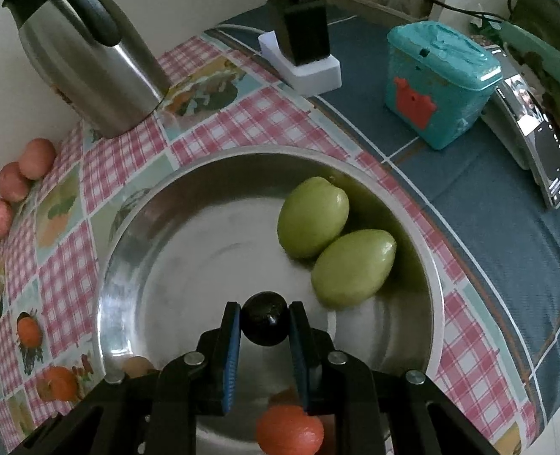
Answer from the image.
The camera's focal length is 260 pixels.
**At what distance from the camera does the surface at (239, 295) appear? Report lengths in metres.**
0.172 m

**Please tell me the depth of the surface at (429, 165) as seen from the camera. Report lengths in metres.**
0.182 m

**What's the depth to the surface at (431, 336)? Report lengths in metres.**
0.111 m

